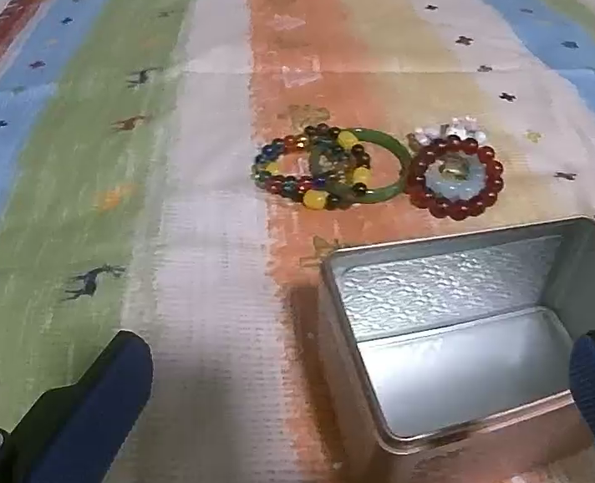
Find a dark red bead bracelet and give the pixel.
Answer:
(457, 179)

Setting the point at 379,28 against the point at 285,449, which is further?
the point at 379,28

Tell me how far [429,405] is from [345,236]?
12.0 centimetres

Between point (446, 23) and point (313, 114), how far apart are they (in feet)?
0.87

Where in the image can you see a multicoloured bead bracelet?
(307, 170)

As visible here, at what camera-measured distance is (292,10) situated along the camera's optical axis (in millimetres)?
558

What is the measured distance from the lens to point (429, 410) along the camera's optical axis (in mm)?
233

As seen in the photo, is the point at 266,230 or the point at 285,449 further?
the point at 266,230

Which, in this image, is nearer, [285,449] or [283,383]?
[285,449]

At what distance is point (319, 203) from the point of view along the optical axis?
329 millimetres

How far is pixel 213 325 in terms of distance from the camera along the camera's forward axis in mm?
263

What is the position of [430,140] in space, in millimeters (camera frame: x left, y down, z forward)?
(-102, -77, 380)

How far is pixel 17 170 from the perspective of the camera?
0.35 meters

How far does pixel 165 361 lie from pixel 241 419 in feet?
0.16

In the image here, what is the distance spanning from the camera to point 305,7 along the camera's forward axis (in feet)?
1.84

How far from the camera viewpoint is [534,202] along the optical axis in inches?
13.25

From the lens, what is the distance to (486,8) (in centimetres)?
59.1

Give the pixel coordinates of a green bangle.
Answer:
[378, 166]

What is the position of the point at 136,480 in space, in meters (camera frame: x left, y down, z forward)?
(0.072, 0.105, 0.201)

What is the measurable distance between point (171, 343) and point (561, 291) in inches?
8.22
